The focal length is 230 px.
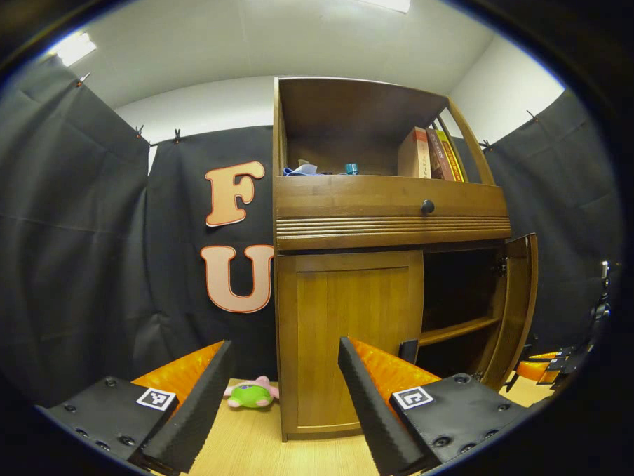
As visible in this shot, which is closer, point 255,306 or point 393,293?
point 393,293

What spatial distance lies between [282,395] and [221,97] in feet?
6.354

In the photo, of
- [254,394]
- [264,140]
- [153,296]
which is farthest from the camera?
[264,140]

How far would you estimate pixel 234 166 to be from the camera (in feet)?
3.207

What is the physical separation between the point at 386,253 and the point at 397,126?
2.362ft

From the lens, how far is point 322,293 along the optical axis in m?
0.383

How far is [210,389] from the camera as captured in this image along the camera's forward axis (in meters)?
0.079

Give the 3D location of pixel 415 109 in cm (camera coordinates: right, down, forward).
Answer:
(40.5, -55.6, 67.6)

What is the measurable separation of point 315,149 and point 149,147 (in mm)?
932

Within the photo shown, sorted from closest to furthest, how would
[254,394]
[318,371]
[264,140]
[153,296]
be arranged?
[318,371]
[254,394]
[153,296]
[264,140]

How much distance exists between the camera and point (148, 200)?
33.47 inches

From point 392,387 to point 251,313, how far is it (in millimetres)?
885

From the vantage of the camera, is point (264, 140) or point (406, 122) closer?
point (406, 122)

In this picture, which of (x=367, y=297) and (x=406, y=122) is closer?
(x=367, y=297)

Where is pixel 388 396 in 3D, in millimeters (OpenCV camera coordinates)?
(36, 79, 73)

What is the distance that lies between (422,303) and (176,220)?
1.031 meters

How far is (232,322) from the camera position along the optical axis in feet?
2.786

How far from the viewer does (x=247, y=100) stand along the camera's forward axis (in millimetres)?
1259

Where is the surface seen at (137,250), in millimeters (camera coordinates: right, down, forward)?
(-751, 59, 726)

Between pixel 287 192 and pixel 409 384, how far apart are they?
0.375m

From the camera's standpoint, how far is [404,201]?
0.412 m

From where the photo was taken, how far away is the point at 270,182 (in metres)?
0.962

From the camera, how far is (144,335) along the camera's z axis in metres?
0.633
